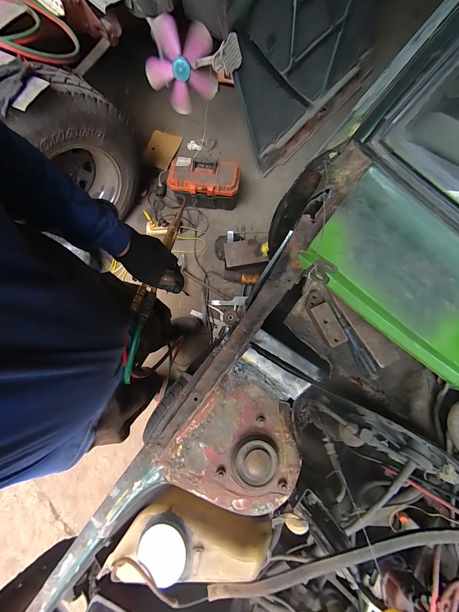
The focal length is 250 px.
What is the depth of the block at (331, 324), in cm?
48.4
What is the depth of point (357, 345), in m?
0.466
